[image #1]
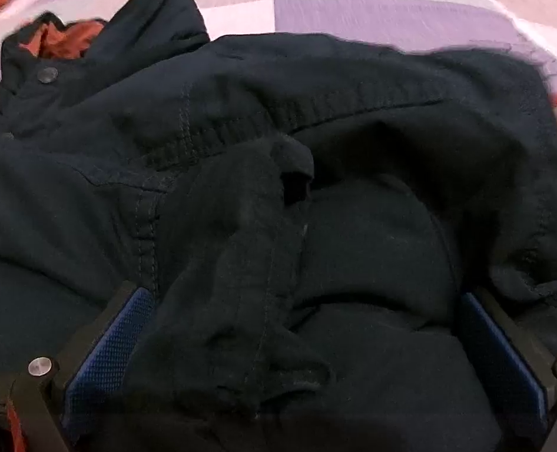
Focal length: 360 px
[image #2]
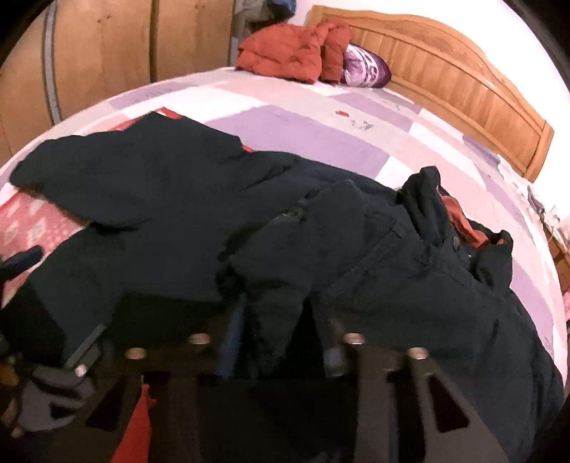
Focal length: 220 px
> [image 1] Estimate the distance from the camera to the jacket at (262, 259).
The jacket at (262, 259) is at a depth of 9.6 cm.
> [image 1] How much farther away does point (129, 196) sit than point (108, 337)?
How much farther point (129, 196) is than point (108, 337) from the camera: 4.7 cm.
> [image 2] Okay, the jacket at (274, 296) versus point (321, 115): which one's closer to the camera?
Looking at the jacket at (274, 296) and point (321, 115), the camera sits closer to the jacket at (274, 296).
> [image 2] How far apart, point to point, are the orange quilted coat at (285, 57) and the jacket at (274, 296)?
The distance of the orange quilted coat at (285, 57) from the jacket at (274, 296) is about 92.9 cm.
